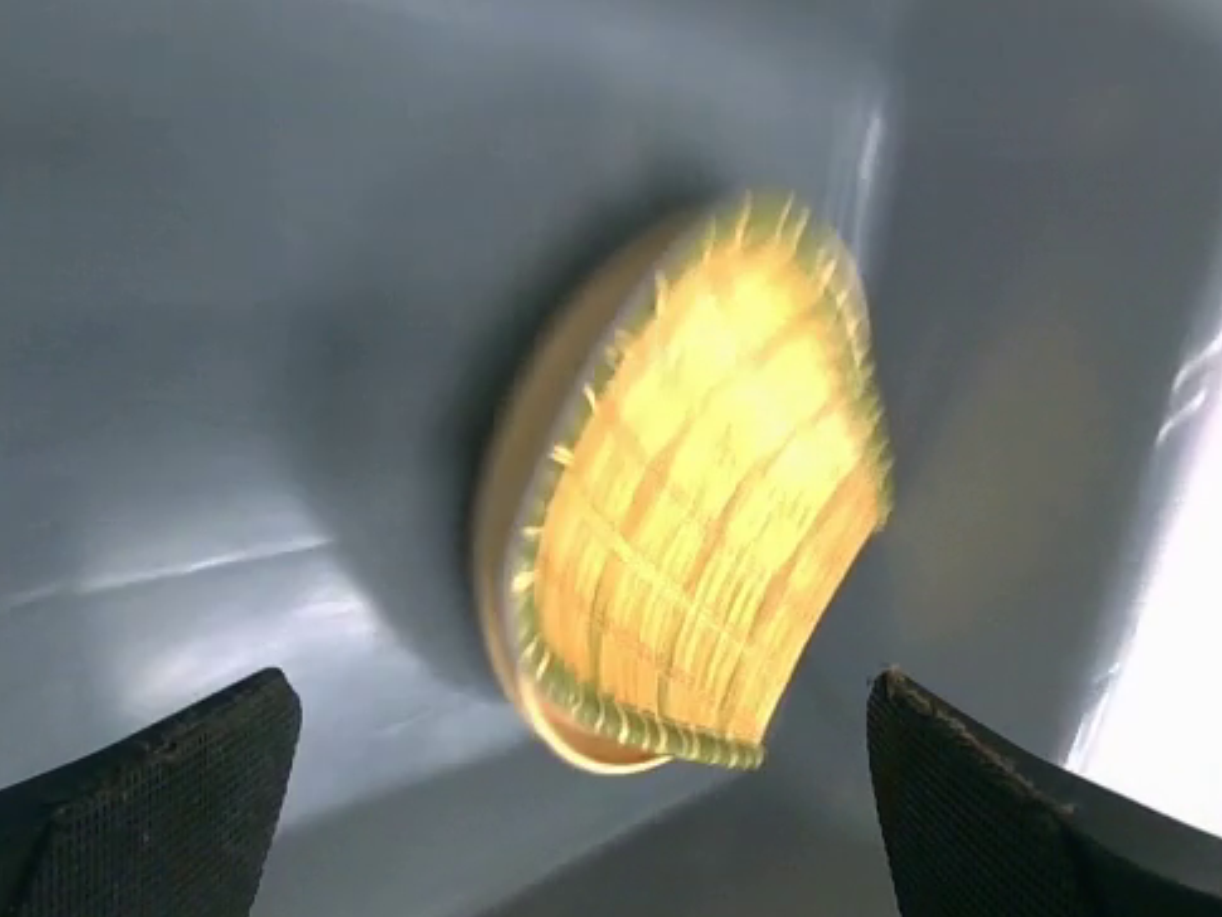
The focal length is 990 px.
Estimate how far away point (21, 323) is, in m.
0.206
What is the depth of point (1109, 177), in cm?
33.3
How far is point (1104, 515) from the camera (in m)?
0.368
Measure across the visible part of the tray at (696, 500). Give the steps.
Physical span ≈ 18.1 cm
Edges: (549, 743), (818, 222)
Span in the image = √((818 − 549)² + (743 − 222)²) = 586 px
